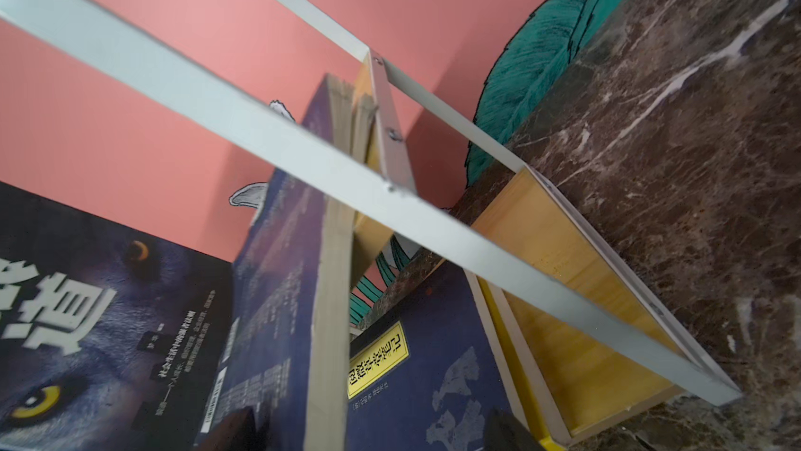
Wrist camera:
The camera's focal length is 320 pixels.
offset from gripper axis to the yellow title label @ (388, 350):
2.2 centimetres right, 12.2 centimetres down.
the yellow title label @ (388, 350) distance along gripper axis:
15.2 centimetres.
